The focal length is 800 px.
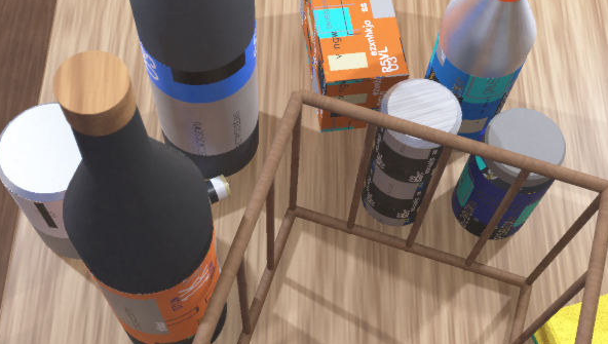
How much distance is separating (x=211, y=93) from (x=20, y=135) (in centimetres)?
12.7

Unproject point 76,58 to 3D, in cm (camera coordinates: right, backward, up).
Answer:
(-9.1, -32.3, 4.6)

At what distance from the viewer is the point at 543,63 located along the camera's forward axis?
0.70 meters

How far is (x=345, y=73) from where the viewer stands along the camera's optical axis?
59.6 centimetres

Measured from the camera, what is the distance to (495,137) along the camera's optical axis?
21.17 inches

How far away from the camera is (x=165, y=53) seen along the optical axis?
491 millimetres

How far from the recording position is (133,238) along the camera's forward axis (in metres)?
0.39

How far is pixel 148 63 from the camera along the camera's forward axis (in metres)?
0.52

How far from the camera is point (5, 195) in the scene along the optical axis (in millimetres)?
1634

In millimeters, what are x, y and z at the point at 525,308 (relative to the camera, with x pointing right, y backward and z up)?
(163, -586, -101)

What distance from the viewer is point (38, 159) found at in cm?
51.5

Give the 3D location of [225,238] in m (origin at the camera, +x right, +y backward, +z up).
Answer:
(-0.060, -0.613, -0.051)

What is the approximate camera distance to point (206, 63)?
1.626 feet
